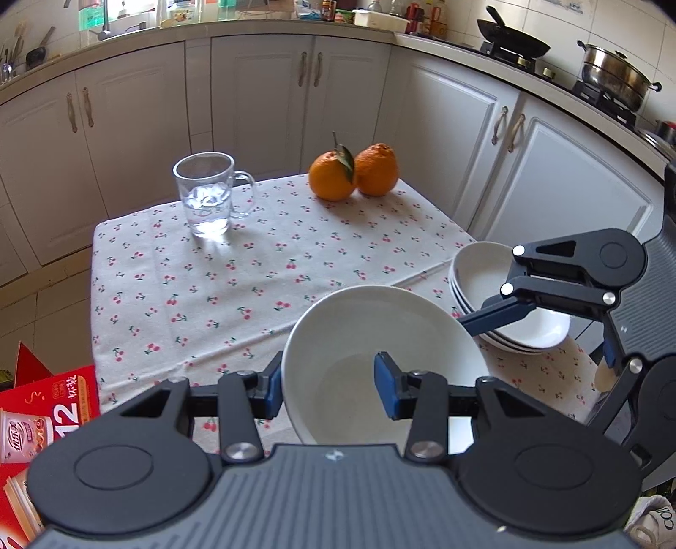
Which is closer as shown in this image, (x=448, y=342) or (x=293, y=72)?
(x=448, y=342)

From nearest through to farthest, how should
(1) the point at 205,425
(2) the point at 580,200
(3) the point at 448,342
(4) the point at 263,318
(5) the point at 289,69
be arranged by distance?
(3) the point at 448,342
(1) the point at 205,425
(4) the point at 263,318
(2) the point at 580,200
(5) the point at 289,69

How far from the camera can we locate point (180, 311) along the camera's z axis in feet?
1.033

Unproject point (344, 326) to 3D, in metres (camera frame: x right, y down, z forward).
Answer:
(0.005, 0.022, 0.161)

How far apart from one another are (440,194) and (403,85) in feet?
1.601

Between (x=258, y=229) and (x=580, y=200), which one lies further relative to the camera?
(x=580, y=200)

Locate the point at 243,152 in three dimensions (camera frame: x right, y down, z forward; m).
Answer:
(-0.349, -0.503, 1.092)

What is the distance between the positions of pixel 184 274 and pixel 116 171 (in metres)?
0.842

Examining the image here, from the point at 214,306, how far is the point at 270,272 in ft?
0.266

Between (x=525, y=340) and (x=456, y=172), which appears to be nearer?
(x=525, y=340)

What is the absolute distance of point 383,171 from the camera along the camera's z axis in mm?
486

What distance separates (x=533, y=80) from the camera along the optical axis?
61.8cm

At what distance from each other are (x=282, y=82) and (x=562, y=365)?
1162mm

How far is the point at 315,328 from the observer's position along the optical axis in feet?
0.490

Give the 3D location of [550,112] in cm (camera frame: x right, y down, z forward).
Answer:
(62.7, -50.1, 65.3)

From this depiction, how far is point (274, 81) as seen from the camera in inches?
37.16

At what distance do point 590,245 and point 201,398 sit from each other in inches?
7.63

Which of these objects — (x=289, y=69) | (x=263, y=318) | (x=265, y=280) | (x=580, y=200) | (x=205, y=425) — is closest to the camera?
(x=205, y=425)

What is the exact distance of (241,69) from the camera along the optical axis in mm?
848

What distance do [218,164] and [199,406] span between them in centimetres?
36.9

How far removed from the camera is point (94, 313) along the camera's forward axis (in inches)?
11.41

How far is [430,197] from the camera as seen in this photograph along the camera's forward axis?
1212 mm

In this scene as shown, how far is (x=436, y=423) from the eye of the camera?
0.068 meters
